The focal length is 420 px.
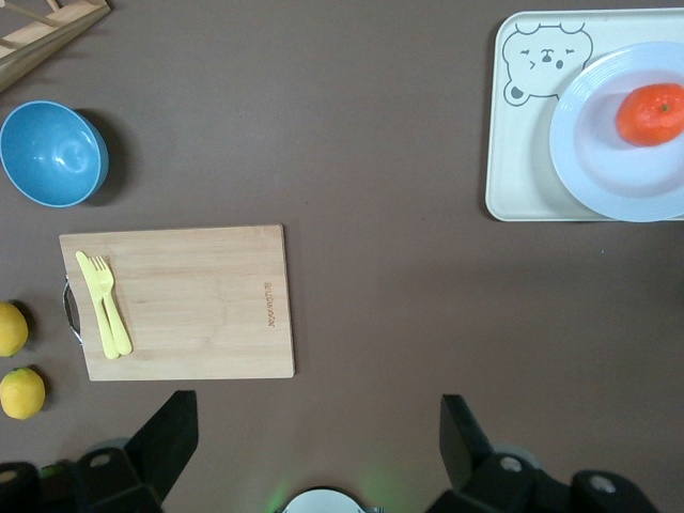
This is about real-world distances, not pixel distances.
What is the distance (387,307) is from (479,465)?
51.3cm

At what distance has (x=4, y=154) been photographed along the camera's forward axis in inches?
21.04

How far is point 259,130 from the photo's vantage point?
22.50 inches

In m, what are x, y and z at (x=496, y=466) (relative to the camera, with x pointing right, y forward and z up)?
(0.039, 0.105, -0.052)

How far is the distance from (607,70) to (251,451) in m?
0.774

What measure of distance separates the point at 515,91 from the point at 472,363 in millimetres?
397

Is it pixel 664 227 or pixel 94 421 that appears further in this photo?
pixel 94 421

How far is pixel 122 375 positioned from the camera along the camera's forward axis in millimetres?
652

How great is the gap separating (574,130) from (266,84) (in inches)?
16.55

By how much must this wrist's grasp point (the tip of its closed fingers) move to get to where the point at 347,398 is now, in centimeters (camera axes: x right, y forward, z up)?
(1.4, 49.7, -15.7)

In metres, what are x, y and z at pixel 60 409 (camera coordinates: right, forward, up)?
(-0.476, 0.685, -0.249)

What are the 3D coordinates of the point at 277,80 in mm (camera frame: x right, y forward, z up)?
(-91, 555, 243)

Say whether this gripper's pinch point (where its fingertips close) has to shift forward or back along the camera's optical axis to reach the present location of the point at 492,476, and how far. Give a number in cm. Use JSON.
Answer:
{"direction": "back", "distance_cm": 6.4}

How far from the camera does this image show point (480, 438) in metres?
0.119

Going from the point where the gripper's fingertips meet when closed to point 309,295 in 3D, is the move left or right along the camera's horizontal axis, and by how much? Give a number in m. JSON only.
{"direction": "left", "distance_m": 0.044}

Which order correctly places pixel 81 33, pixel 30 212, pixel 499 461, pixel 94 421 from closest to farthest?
pixel 499 461 → pixel 81 33 → pixel 30 212 → pixel 94 421

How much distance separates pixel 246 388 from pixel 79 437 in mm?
310

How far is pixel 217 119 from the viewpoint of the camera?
0.570m

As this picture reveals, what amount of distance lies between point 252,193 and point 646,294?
592 mm

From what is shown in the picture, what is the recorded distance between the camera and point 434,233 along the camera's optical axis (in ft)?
1.954

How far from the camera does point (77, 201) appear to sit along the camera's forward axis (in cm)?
55.4

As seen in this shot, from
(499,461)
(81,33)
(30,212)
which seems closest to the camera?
(499,461)

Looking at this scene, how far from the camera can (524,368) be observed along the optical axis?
63.8cm

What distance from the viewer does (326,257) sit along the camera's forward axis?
60.9 cm

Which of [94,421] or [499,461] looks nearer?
[499,461]

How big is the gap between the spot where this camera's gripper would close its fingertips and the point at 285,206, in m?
0.458
